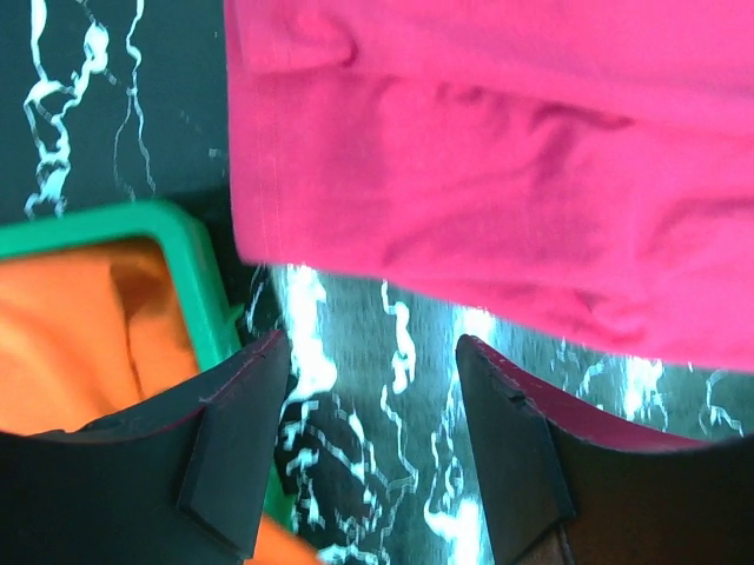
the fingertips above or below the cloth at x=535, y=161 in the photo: Below.
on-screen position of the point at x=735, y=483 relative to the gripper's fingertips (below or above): Below.
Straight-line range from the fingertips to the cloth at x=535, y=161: 13.5 cm.
